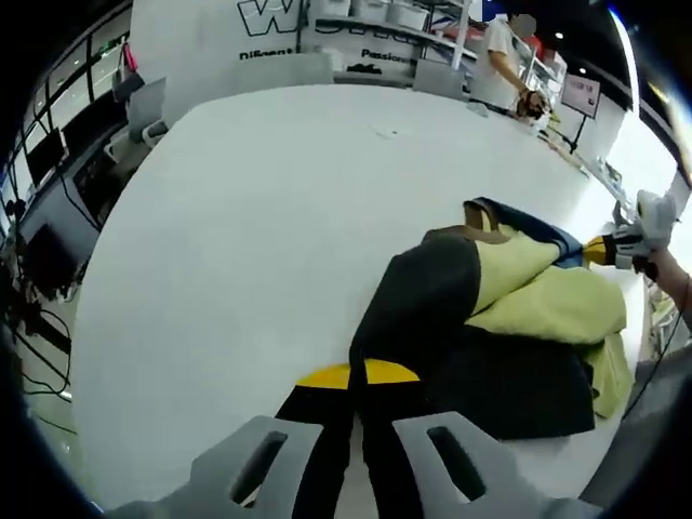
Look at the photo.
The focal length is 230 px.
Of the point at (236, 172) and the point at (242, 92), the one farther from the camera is the point at (242, 92).
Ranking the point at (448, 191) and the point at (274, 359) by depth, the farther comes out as the point at (448, 191).
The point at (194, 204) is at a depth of 207mm.
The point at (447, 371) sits 117mm from the camera.
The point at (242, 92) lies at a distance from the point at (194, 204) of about 859mm.
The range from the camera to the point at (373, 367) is 98mm.
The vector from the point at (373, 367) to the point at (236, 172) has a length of 269mm.
